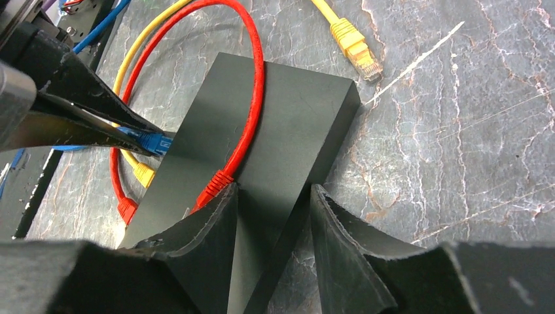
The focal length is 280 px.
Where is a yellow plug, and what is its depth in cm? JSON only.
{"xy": [349, 38], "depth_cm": 17.0}
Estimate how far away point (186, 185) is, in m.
0.169
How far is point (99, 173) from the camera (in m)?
0.253
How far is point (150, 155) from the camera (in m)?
0.220
